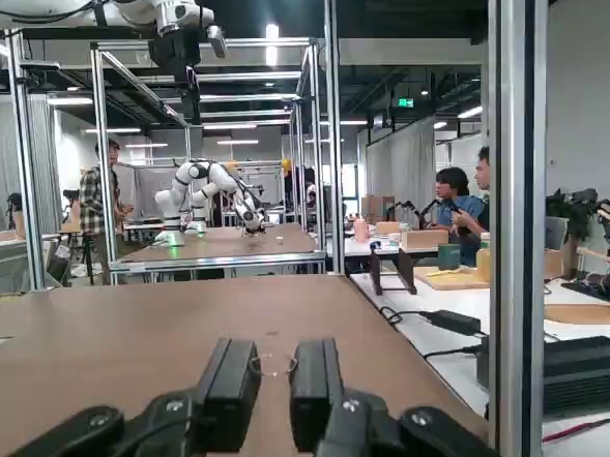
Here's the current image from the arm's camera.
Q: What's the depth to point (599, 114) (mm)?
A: Approx. 3961 millimeters
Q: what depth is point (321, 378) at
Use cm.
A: Approx. 11.3 centimeters
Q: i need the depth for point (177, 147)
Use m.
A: Approx. 6.299 meters
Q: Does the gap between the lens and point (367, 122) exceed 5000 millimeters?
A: Yes
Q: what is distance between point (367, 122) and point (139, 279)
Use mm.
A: Approx. 5071 millimeters
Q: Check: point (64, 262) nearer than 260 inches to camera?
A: Yes
